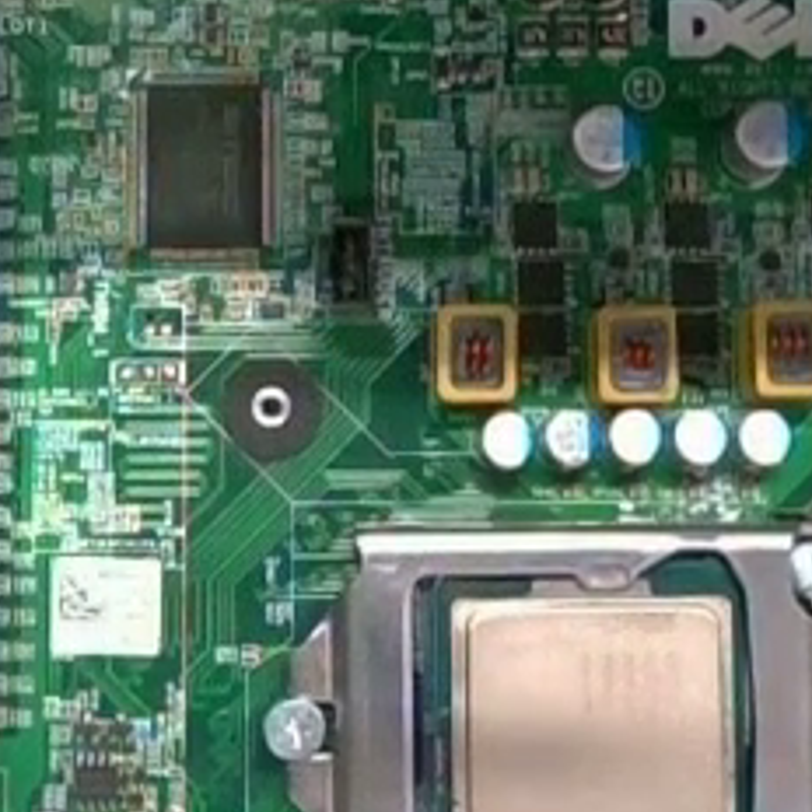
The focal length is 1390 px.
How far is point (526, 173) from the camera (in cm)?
16.8
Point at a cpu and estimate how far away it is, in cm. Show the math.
Position in the image: (593, 726)
Opposite edges: (455, 732), (732, 726)
Apparent size = √((732 - 455)² + (732 - 726)²) = 277 px
Actual size ≈ 3.2 cm
Distance from the camera = focal length × actual size / apparent size = 1390 × 3.2 / 277 = 16.1 cm
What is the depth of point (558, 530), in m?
0.163
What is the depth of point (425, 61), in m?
0.170
